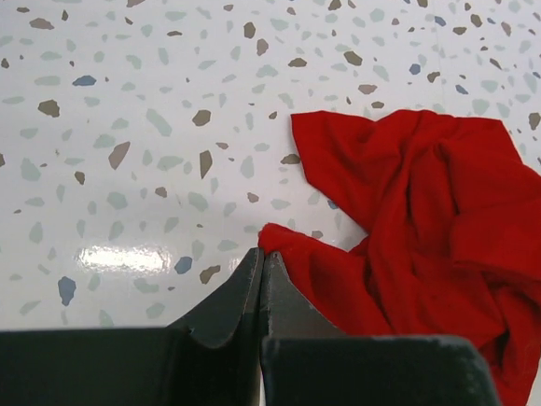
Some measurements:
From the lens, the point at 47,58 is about 33.3 cm away.
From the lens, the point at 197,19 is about 36.6 cm away.
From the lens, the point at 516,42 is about 41.9 cm away.
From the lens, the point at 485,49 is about 40.9 cm away.
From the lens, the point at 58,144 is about 31.3 cm away.
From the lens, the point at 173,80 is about 34.4 cm away.
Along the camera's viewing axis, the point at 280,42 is 37.1 cm out.
